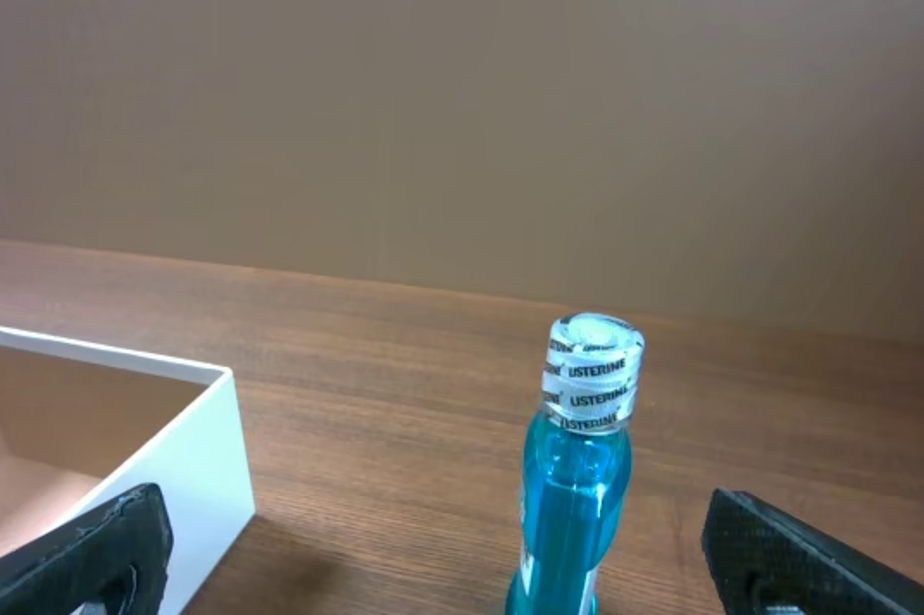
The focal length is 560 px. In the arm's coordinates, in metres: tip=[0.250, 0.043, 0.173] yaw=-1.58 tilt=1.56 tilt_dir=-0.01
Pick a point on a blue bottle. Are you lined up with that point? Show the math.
Blue bottle: at (578, 462)
Going straight down, the gripper lands: below the picture
Error right in the picture ≈ 0.043 m
Error up in the picture ≈ 0.071 m
Picture right, in the arm's axes = (cos(yaw), sin(yaw)) = (cos(-1.58), sin(-1.58)) = (-0.009, -1.000)
Picture up, in the arm's axes = (-sin(yaw), cos(yaw)) = (1.000, -0.009)
Move = error right × picture right + error up × picture up = 0.043 × (-0.009, -1.000) + 0.071 × (1.000, -0.009) = (0.071, -0.044) m
New position = tip + move = (0.250, 0.043) + (0.071, -0.044) = (0.321, -0.001) m
Length of the move = √(0.071² + (-0.044)²) = 0.084 m
Lined up (within 0.02 m)? 0.084 ≥ 0.02, so no
